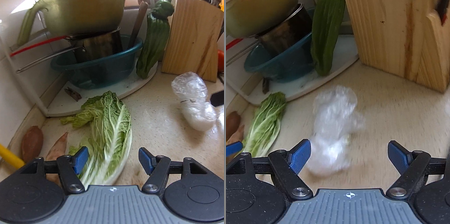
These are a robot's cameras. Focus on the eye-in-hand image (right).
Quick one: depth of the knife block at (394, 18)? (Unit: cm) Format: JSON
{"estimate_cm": 15.2}
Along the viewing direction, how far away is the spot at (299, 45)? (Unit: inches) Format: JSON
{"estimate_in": 9.5}
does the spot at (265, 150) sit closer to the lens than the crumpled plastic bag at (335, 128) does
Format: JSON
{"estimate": false}
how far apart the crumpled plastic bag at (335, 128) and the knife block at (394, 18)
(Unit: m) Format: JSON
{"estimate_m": 0.138}
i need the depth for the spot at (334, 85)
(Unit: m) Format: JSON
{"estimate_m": 0.287}
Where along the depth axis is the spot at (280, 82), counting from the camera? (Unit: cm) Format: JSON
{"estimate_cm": 33.8}
